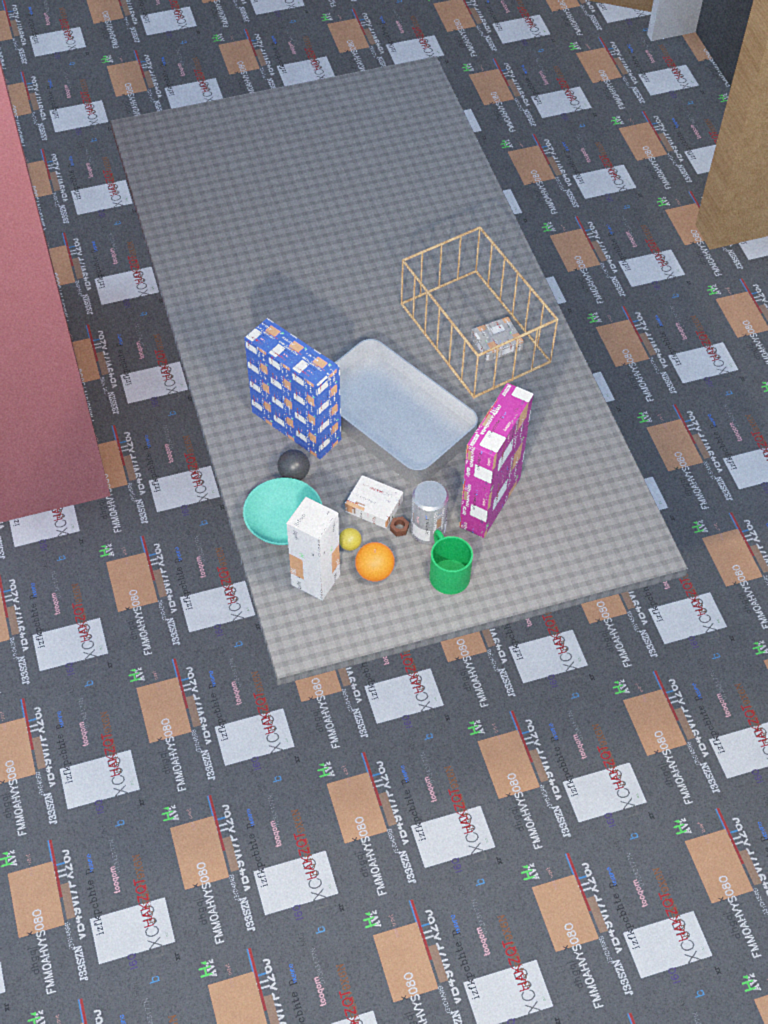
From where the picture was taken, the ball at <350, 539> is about 275 cm away.
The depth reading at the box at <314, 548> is 258 cm.
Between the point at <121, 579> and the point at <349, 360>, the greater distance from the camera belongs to the point at <121, 579>.
